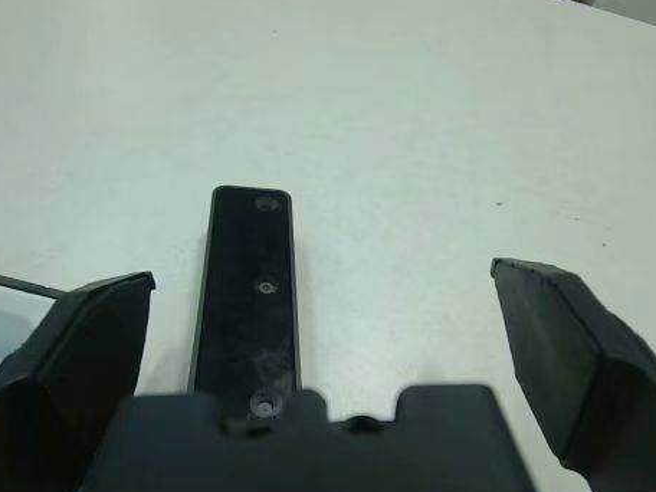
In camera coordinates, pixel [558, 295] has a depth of 3.3 inches.
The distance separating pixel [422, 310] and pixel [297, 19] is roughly 9.9 inches.
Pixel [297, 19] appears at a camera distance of 12.5 inches.
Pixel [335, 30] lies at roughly 12.3 inches from the camera.
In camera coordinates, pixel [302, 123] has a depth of 8.8 inches.
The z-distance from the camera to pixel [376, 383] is 4.9 inches.
